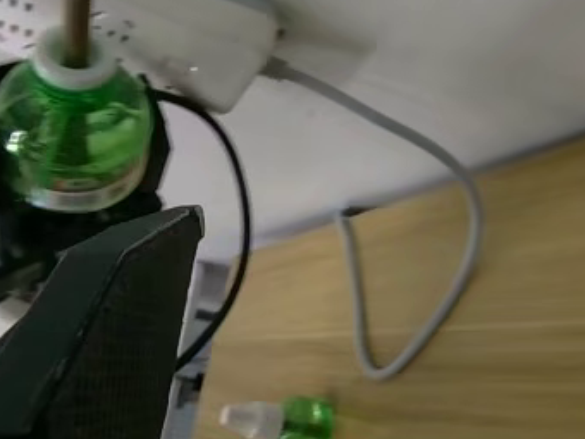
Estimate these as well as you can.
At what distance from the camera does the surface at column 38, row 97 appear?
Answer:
Approx. 8 inches.
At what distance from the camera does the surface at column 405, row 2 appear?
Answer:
Approx. 11 inches.
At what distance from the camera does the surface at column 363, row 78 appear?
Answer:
Approx. 14 inches.
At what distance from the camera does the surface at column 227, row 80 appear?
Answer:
Approx. 14 inches.
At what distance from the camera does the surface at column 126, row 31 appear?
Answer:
Approx. 13 inches.
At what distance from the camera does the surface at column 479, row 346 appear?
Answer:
Approx. 15 inches.
